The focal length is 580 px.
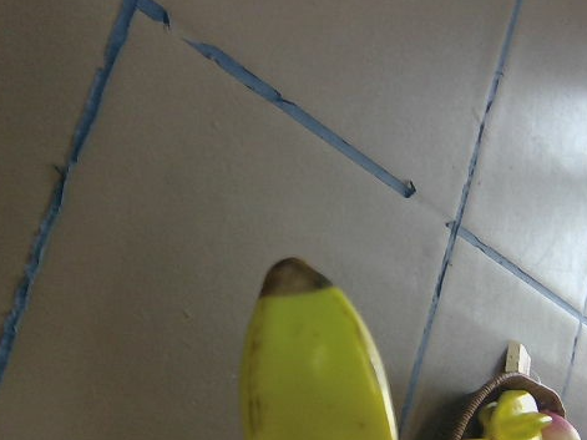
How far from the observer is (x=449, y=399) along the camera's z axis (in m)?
0.624

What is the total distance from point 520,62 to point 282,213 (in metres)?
0.391

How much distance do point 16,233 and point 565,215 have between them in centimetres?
71.2

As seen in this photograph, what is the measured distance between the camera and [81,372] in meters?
0.334

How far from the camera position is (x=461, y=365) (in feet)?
2.093

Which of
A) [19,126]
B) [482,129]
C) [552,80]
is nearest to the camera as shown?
[19,126]

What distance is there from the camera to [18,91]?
30.0 centimetres

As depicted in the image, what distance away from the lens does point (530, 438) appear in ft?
2.017

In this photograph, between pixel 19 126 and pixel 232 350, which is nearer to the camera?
pixel 19 126

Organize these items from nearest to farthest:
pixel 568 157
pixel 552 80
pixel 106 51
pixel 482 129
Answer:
1. pixel 106 51
2. pixel 482 129
3. pixel 552 80
4. pixel 568 157

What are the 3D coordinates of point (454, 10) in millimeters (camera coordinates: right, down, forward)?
(154, -200, 567)

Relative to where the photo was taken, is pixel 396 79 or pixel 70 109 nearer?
pixel 70 109

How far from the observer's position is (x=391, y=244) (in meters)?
0.532

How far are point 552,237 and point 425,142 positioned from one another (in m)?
0.326

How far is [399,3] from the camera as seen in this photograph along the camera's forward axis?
0.509 m

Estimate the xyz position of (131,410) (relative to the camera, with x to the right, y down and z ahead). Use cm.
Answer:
(-10.2, 12.0, 35.9)

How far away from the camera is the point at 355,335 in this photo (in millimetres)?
142

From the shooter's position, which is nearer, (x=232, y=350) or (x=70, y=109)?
(x=70, y=109)

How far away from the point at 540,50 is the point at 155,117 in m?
0.525

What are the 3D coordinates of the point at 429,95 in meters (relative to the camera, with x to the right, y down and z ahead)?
(0.127, -0.116, 0.551)

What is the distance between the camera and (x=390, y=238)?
529mm

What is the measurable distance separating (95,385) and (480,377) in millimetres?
477

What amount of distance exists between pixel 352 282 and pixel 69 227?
0.252m
